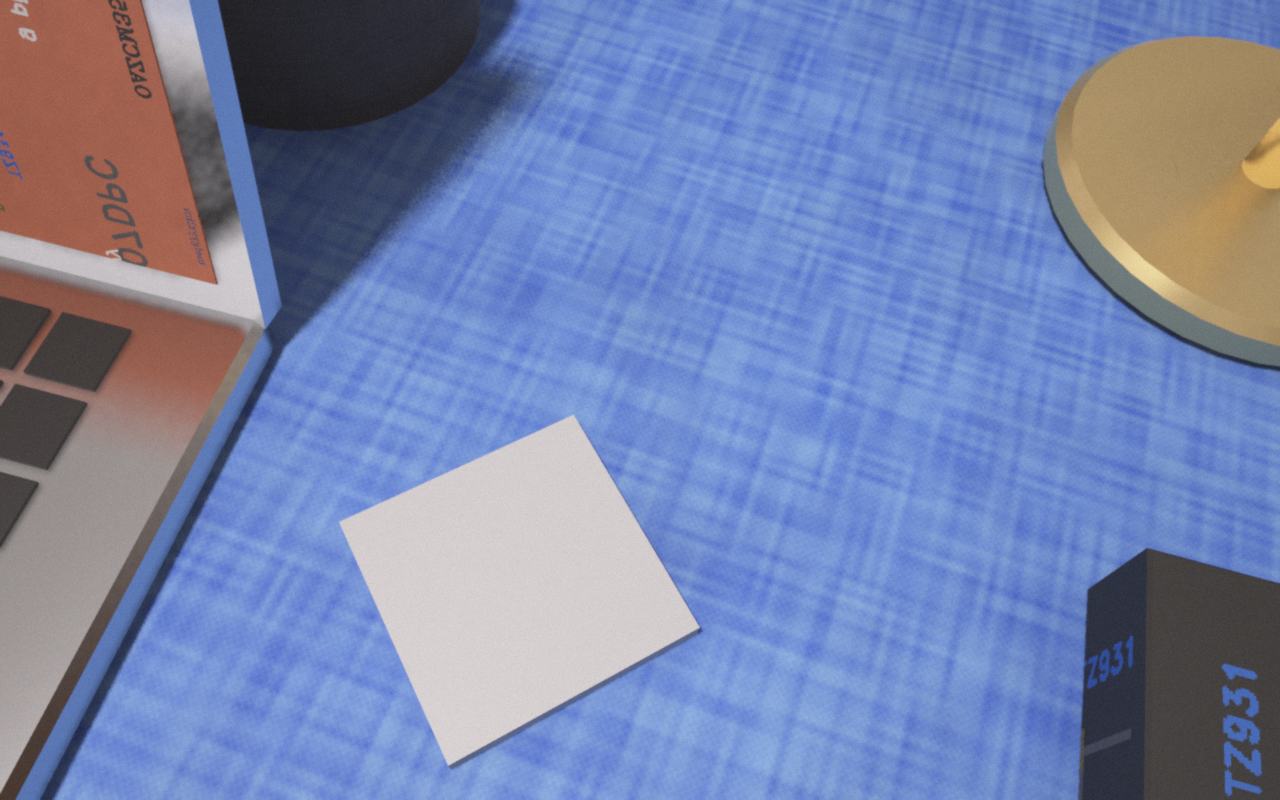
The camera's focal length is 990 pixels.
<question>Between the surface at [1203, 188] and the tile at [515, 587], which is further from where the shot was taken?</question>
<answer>The surface at [1203, 188] is the farther one.</answer>
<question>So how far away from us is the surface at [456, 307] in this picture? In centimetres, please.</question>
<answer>24.1 cm, roughly.</answer>
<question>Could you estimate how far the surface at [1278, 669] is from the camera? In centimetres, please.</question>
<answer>Close to 18.2 cm.</answer>
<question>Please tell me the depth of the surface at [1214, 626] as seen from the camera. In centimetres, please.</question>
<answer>Looks like 18.5 cm.</answer>
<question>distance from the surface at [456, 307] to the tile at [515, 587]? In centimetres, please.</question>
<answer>About 7.4 cm apart.</answer>
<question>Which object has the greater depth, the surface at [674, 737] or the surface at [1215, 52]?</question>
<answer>The surface at [1215, 52] lies farther out.</answer>
